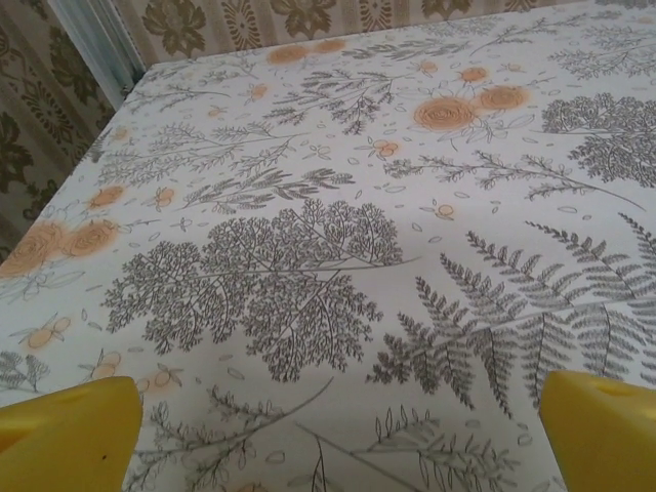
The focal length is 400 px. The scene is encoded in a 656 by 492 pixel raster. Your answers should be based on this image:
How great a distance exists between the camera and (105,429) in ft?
0.27

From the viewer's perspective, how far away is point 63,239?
0.816ft

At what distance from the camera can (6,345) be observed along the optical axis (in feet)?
0.66

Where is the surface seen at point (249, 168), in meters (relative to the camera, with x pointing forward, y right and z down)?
(0.265, -0.054, -0.052)

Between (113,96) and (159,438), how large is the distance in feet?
1.38

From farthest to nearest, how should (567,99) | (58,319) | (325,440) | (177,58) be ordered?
(177,58)
(567,99)
(58,319)
(325,440)

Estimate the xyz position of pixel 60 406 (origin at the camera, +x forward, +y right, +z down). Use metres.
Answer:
(0.075, -0.051, 0.030)

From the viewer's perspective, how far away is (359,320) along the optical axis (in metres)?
0.18

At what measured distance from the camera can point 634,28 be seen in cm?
30.6

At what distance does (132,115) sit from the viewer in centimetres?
34.6

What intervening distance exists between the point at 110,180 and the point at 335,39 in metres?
0.24

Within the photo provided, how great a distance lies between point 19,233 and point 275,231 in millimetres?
257

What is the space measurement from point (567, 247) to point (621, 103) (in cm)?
13.2

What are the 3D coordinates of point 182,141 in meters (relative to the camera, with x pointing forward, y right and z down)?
(0.302, -0.113, -0.079)

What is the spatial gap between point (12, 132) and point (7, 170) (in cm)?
3.4

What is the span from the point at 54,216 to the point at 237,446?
0.21m

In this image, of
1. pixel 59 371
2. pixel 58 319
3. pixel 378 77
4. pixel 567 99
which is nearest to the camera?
pixel 59 371

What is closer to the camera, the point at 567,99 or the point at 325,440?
the point at 325,440

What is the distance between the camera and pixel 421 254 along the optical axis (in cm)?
19.5

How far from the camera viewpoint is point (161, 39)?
442 millimetres

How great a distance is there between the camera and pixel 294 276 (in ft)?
0.65

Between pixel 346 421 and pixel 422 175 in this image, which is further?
pixel 422 175

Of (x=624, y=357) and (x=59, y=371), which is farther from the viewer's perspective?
(x=59, y=371)
